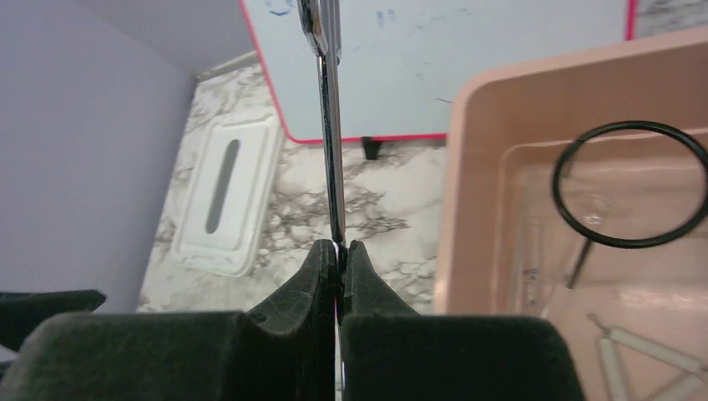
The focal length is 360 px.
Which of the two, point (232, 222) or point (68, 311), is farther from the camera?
point (232, 222)

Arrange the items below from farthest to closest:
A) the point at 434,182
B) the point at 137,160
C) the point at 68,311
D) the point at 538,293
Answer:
1. the point at 137,160
2. the point at 434,182
3. the point at 538,293
4. the point at 68,311

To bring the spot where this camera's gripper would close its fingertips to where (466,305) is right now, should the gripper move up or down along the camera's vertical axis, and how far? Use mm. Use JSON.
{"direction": "down", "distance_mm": 55}

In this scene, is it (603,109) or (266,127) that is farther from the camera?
(266,127)

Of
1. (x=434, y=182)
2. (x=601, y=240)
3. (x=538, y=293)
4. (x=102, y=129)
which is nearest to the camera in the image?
(x=601, y=240)

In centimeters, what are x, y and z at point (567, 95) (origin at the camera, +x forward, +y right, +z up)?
(26.0, 15.3, 7.7)

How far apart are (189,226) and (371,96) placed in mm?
415

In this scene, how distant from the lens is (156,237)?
71.5 centimetres

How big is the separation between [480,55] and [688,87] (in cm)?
16.1

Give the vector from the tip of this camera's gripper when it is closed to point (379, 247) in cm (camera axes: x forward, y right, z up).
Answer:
(29.2, 3.4, -3.6)

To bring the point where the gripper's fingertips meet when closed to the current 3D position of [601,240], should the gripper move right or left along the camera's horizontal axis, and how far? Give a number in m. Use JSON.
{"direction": "right", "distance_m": 0.152}

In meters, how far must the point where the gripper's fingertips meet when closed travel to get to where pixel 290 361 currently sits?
0.100

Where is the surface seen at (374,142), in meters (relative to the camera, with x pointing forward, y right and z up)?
(0.462, 0.023, 0.077)

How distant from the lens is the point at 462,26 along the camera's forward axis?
0.339 metres

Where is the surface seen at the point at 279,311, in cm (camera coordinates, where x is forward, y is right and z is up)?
(7.8, -1.6, -2.3)

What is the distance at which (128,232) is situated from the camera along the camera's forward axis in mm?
727

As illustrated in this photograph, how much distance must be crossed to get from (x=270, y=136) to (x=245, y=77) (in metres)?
0.197

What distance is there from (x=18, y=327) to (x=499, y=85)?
1.332 ft

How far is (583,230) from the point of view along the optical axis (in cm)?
22.1

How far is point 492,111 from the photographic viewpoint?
0.286 meters

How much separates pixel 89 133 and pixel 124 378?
81.9 cm

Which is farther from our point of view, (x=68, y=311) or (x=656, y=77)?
(x=68, y=311)

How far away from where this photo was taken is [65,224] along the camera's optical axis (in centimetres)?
64.0

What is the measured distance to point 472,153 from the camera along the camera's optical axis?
27.8cm

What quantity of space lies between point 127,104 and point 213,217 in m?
0.343

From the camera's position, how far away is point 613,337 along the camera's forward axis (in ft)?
0.958

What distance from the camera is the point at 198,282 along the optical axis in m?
0.607
